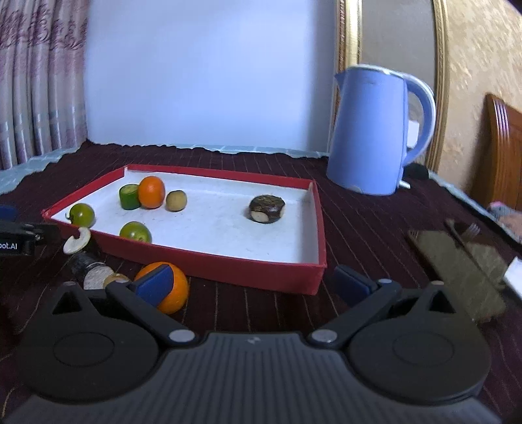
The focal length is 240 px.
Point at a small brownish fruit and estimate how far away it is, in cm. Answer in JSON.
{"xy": [176, 201], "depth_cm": 30.1}
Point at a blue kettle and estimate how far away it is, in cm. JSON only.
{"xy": [375, 130], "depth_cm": 37.3}
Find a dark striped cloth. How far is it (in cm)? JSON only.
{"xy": [359, 228], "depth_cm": 29.0}
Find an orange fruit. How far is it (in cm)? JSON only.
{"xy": [151, 192], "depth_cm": 29.8}
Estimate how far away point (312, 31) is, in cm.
69.4
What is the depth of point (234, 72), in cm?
82.4
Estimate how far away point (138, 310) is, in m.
0.067
